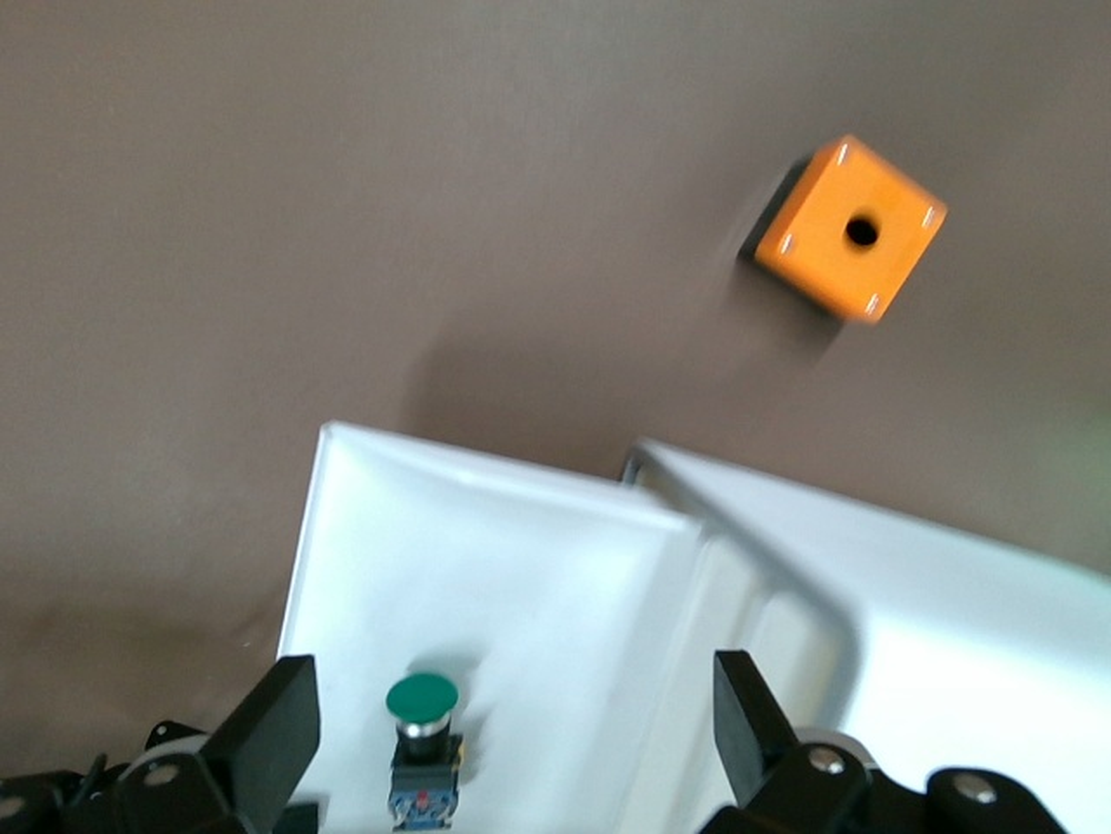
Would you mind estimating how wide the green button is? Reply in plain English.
I'd say 2.5 centimetres.
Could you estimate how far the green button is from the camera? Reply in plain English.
It's about 35.7 centimetres away.
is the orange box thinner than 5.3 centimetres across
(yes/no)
no
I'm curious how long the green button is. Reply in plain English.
around 3.7 centimetres
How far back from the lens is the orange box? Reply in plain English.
Approximately 38.9 centimetres.
